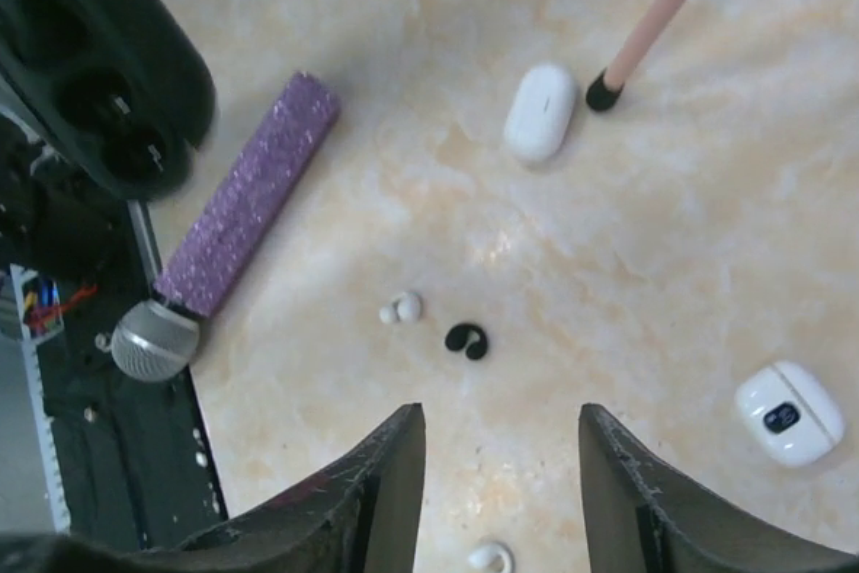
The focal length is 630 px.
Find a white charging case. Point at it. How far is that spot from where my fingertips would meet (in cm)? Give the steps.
Where the fingertips would meet: pixel (502, 418), depth ≈ 14.9 cm
White charging case: pixel (789, 413), depth ≈ 32.6 cm
Forward = object depth - fingertip depth = 32.6 - 14.9 = 17.7 cm
Right of the fingertips ≈ 14.5 cm
Down from the fingertips ≈ 2.2 cm
Total distance = √(forward² + right² + down²) = √(17.7² + 14.5² + 2.2²) = 23.0 cm
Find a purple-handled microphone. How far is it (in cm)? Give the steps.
Location: (157, 330)
Edge pixels: (130, 375), (330, 92)
Span in pixels = √((330 - 130)² + (375 - 92)²) = 347 px
Physical span ≈ 23.6 cm
Depth = focal length × physical span / span in pixels = 630 × 23.6 / 347 = 42.8 cm
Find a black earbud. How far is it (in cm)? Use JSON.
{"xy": [465, 338], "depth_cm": 39.7}
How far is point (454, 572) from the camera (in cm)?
37.4
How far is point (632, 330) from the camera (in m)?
0.379
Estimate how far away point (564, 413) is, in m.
0.379
